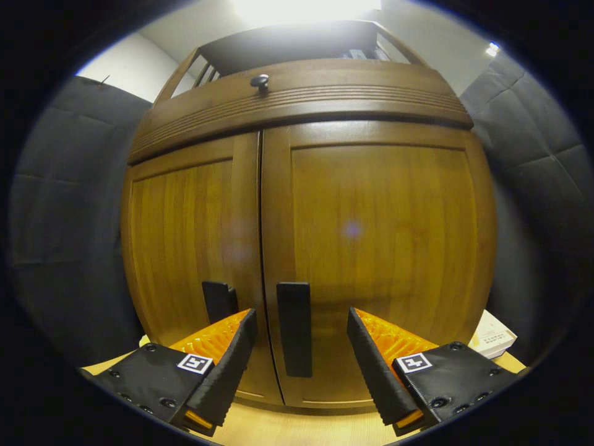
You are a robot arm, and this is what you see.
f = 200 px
<question>Distance from the spot at x=420, y=194 to the wooden shoe cabinet at x=376, y=235? I need it in cm. Round it.</question>
<answer>7 centimeters</answer>
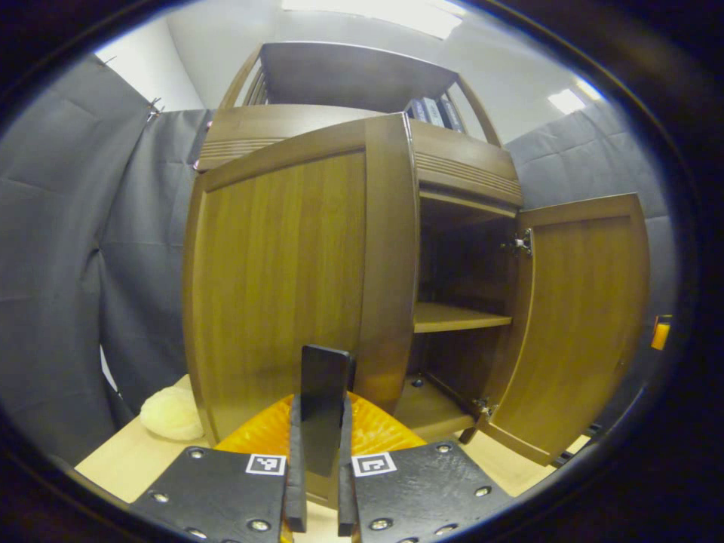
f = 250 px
<question>Distance from the spot at x=144, y=164 to the spot at x=472, y=169? I need it in cm. Round it.</question>
<answer>130 centimeters</answer>
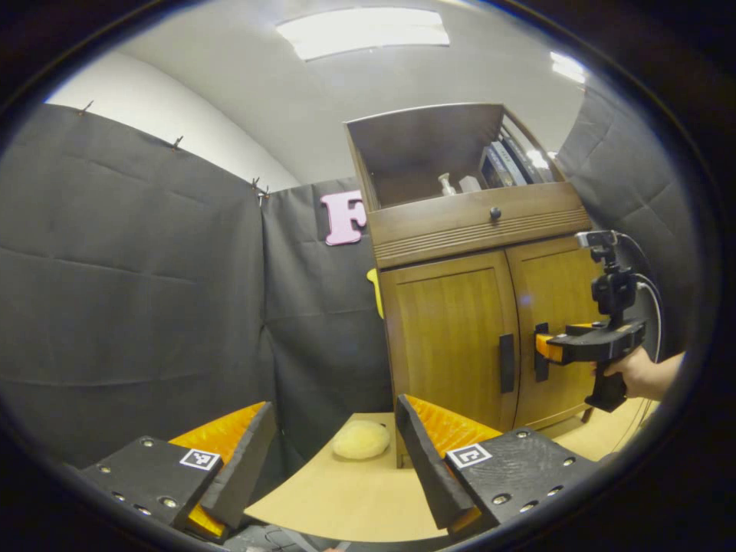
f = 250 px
<question>Distance from the spot at x=420, y=414 to the spot at x=468, y=434? I need it in cm. Round it.</question>
<answer>3 centimeters</answer>
